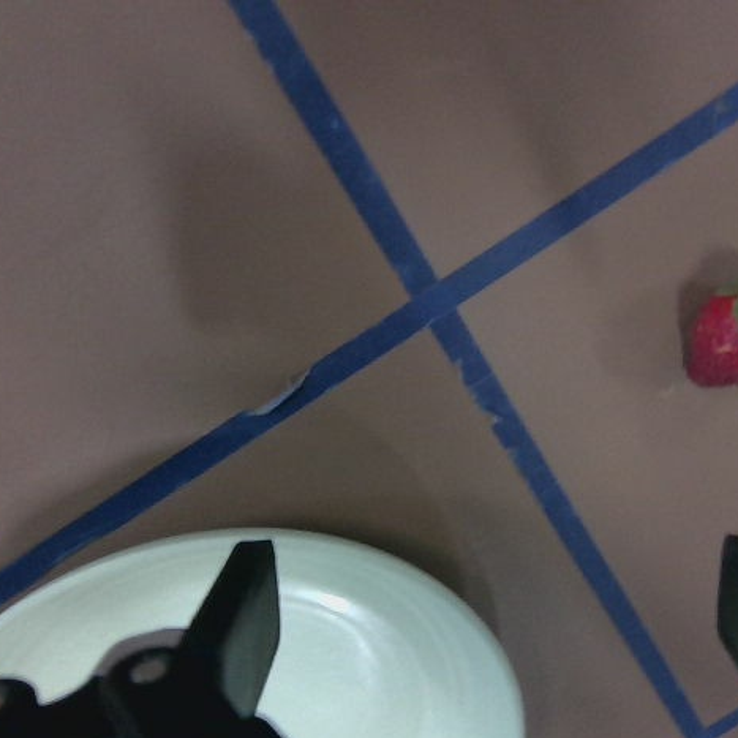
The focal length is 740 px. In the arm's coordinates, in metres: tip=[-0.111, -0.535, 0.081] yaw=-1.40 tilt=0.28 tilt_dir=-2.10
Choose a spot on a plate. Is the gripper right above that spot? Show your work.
Plate: at (387, 670)
Where the gripper would land: (430, 408)
Offset right in the image ≈ -0.019 m
Offset up in the image ≈ -0.095 m
Image right, in the arm's axes = (cos(yaw), sin(yaw)) = (cos(-1.40), sin(-1.40)) = (0.170, -0.985)
Image up, in the arm's axes = (-sin(yaw), cos(yaw)) = (0.985, 0.170)
Move = offset right × image right + offset up × image up = -0.019 × (0.170, -0.985) + (-0.095) × (0.985, 0.170) = (-0.097, 0.003) m
Goal = tip + move = (-0.111, -0.535) + (-0.097, 0.003) = (-0.208, -0.532) m
Distance to move = √((-0.097)² + 0.003²) = 0.097 m
Lined up (within 0.02 m)? 0.097 ≥ 0.02, so no
